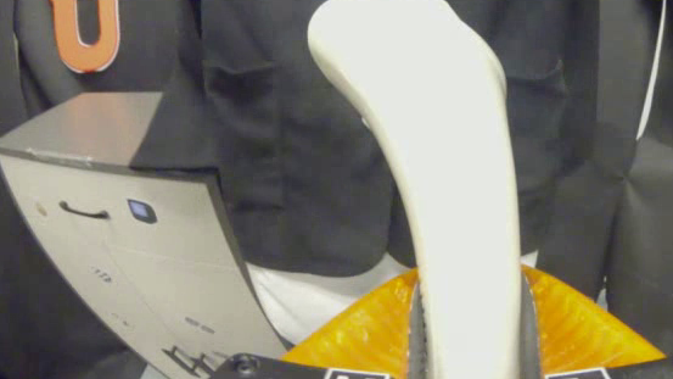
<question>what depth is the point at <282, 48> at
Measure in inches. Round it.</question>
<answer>13 in</answer>
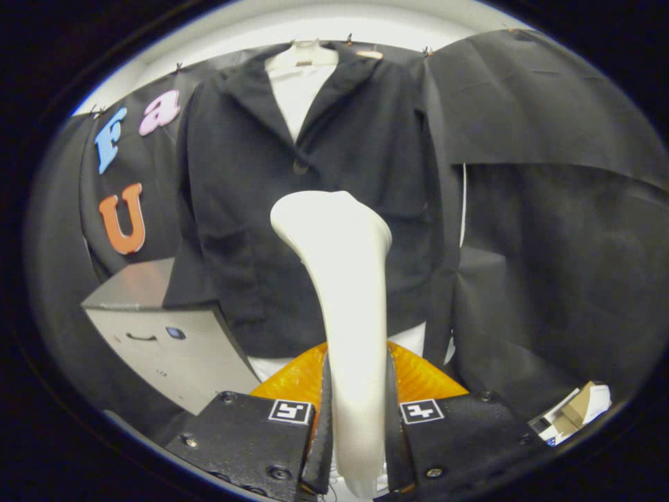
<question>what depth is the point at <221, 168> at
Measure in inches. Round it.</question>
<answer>10 in</answer>
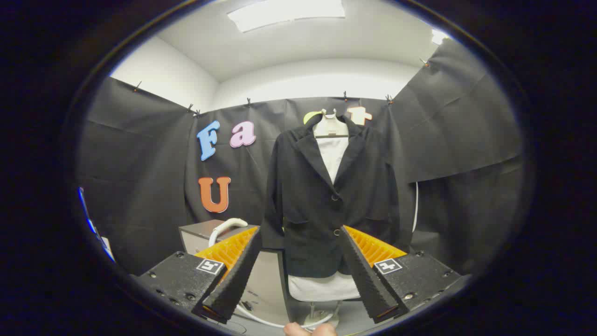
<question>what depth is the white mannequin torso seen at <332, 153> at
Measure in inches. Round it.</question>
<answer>20 in</answer>
